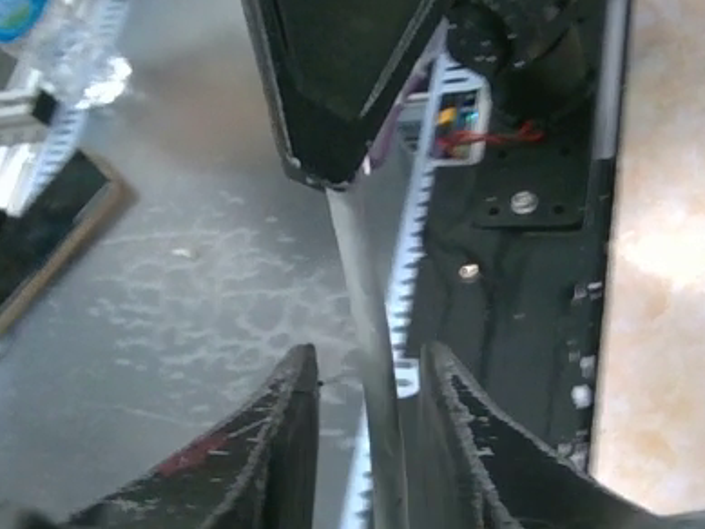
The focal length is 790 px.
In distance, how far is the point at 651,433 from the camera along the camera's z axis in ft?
1.279

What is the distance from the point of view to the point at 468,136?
510mm

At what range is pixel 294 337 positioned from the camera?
50.8 cm

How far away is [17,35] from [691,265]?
527 mm

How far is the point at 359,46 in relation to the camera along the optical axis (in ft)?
0.473

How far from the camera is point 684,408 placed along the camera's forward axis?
0.387 metres

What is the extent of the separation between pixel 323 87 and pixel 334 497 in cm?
34.8

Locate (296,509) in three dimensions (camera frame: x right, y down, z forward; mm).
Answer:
(-9, 39, 127)

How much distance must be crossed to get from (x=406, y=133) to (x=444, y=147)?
35 millimetres

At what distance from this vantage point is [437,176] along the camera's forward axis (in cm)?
50.8

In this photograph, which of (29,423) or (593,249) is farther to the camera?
(29,423)

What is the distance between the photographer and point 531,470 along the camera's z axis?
0.086 meters

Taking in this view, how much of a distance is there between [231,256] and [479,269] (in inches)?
7.41

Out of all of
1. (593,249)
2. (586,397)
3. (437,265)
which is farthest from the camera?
(437,265)

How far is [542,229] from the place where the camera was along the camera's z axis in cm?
45.7

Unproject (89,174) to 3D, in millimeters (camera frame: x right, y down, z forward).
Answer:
(-215, -74, 652)

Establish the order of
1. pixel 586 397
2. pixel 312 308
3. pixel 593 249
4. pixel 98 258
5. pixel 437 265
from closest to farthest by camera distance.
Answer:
pixel 586 397 → pixel 593 249 → pixel 437 265 → pixel 312 308 → pixel 98 258

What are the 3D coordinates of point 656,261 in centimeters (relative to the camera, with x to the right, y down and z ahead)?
(16.8, -0.2, 42.5)

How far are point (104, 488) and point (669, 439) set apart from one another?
0.358 meters

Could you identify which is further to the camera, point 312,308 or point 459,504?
point 312,308

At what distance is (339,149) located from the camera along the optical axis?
0.473 ft

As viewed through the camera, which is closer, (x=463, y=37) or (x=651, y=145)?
(x=463, y=37)

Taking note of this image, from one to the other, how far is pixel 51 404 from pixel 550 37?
1.413 feet
